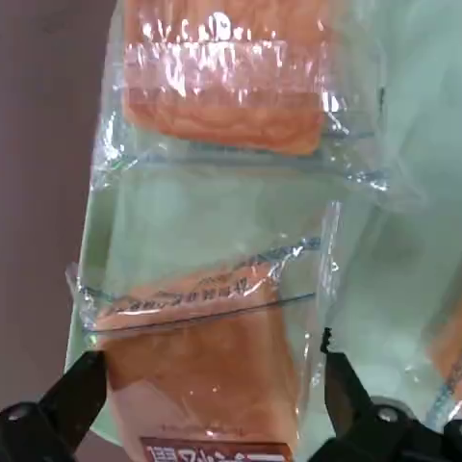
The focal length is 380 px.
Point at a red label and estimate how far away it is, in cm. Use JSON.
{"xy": [166, 447], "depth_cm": 14.3}
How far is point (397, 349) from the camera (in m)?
0.174
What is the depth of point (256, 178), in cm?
16.9
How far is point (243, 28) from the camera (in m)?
0.114
